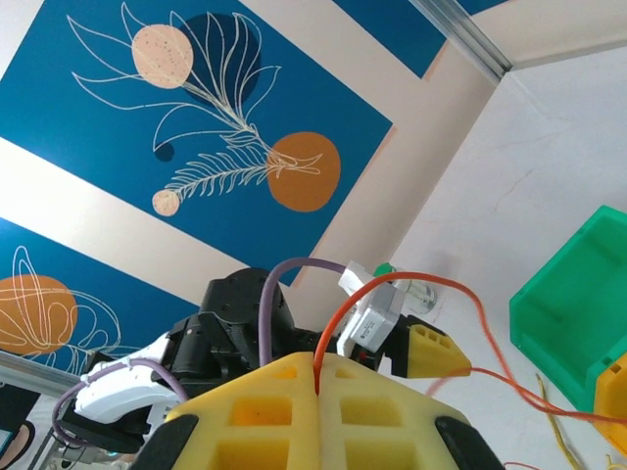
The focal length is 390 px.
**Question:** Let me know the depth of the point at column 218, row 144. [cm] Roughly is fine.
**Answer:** 72

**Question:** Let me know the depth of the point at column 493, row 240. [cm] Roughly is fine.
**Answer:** 60

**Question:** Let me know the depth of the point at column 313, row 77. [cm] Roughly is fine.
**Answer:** 74

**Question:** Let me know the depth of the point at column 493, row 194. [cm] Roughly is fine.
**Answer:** 65

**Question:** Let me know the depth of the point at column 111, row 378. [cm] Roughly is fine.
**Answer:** 43

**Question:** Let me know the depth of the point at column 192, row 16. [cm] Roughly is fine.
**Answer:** 66

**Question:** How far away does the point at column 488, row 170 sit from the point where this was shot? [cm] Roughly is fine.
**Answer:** 69

